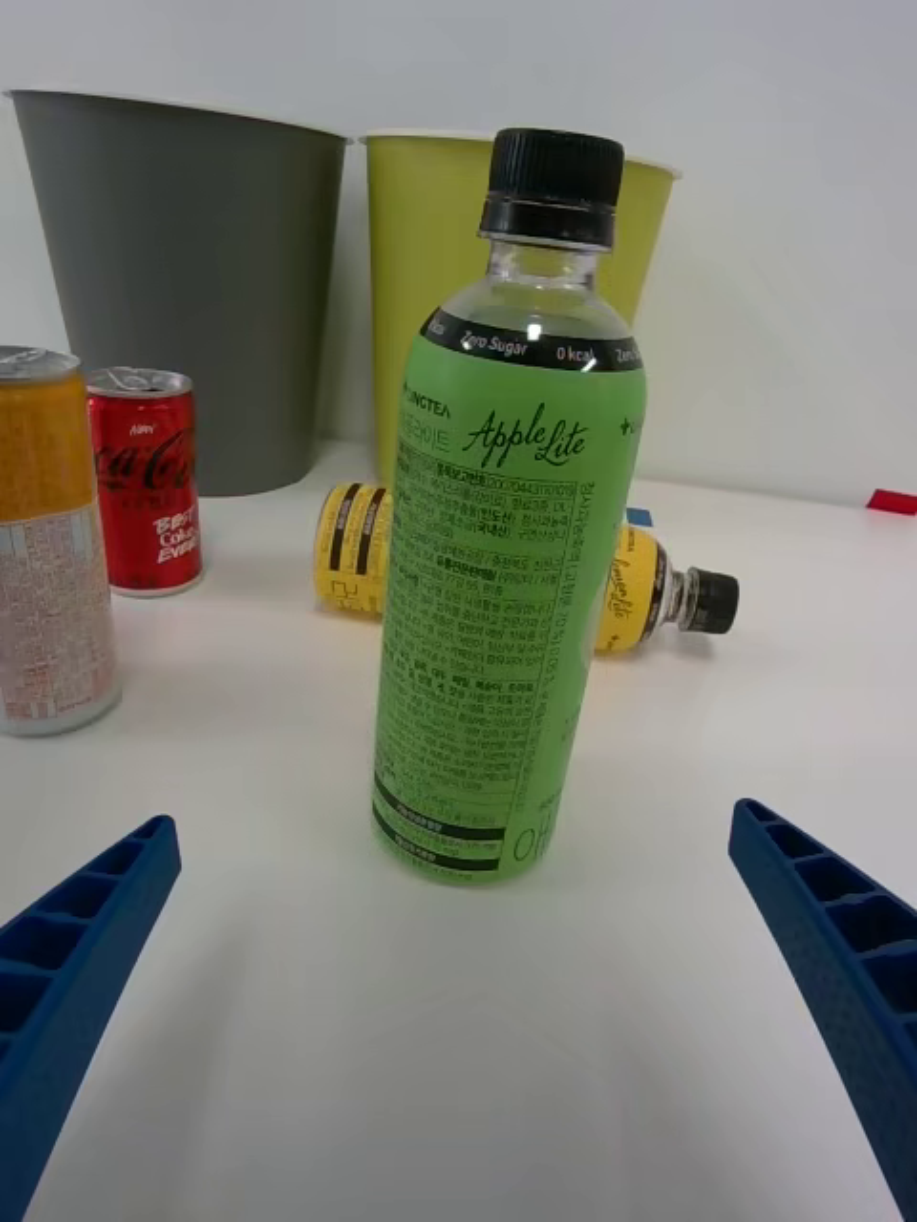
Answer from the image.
<question>What's the biggest dimension of the green bottle? I need it in centimetres. No need to be exact. Reply in plain English.</question>
<answer>I'd guess 20 centimetres.</answer>
<question>Jaw opening for the green bottle? I need it in centimetres. No need to be exact. Reply in plain English.</question>
<answer>6 centimetres or so.</answer>
